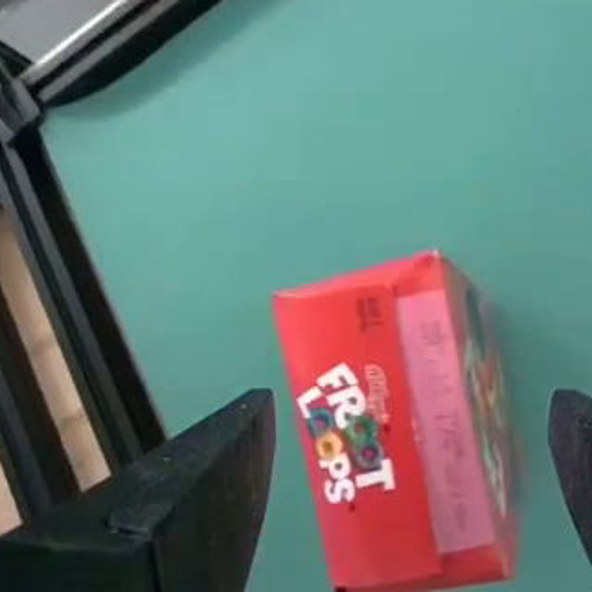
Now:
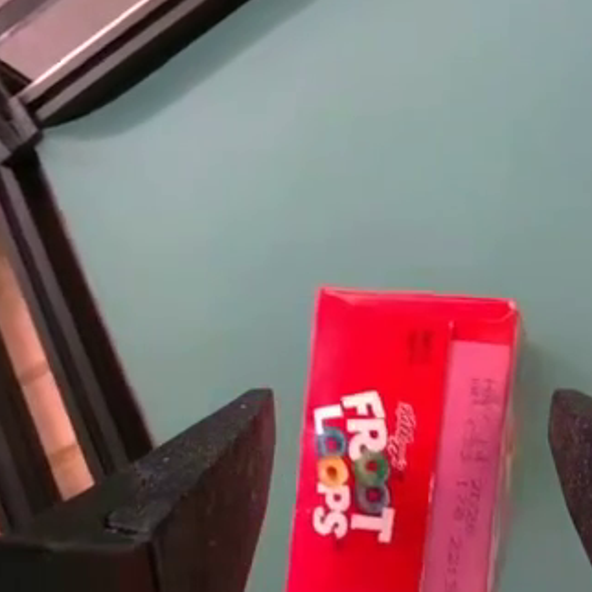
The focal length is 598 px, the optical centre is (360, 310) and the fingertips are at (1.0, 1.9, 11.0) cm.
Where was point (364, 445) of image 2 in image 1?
[348, 412]
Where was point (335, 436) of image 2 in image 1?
[321, 415]
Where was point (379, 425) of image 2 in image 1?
[355, 391]
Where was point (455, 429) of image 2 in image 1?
[419, 371]
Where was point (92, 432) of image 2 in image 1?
[99, 404]
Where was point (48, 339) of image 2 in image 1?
[55, 313]
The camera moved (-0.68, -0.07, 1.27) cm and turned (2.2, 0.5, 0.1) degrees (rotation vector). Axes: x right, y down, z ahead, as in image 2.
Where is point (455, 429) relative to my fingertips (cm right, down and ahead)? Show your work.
In image 1: (419, 371)
Lens distortion: small
Without the rotation = (419, 371) rotated by (-2.2, -0.5, -0.1) degrees = (414, 394)
Parallax in x = 414 - 455 = -41 px
Pixels from centre = 414 - 360 = 54 px
Depth = (focal length * move right - pixels from centre * move ahead) / parallax = (598 * (-0.68) - 54 * 1.27) / (-41) = (-406.64 - 68.58) / (-41) = -475.22 / (-41) = 11.6 cm
Right of the camera = (x - centre x) * depth / focal length = (455 - 360) * 11.6 / 598 = 1.8 cm
Down from the camera = (y - centre y) * depth / focal length = (429 - 310) * 11.6 / 598 = 2.3 cm
From the fingertips = (right, down, depth) - fingertips = (1.8, 2.3, 11.6) - (1.0, 1.9, 11.0) = (0.8, 0.4, 0.6) cm
If I closed now, would that point be between the fingertips? yes
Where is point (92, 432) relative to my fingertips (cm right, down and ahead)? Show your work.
In image 1: (99, 404)
Lens distortion: small
Without the rotation = (99, 404) rotated by (-2.2, -0.5, -0.1) degrees = (91, 429)
Parallax in y = 429 - 432 = -3 px, too small to triangulate
Estimated depth ~ 25.8 cm
Right of the camera = (x - centre x) * depth / focal length = (92 - 360) * 25.8 / 598 = -11.6 cm
Down from the camera = (y - centre y) * depth / focal length = (432 - 310) * 25.8 / 598 = 5.3 cm
From the fingertips = (right, down, depth) - fingertips = (-11.6, 5.3, 25.8) - (1.0, 1.9, 11.0) = (-12.6, 3.4, 14.8) cm
If I closed now, would that point be between the fingertips? no
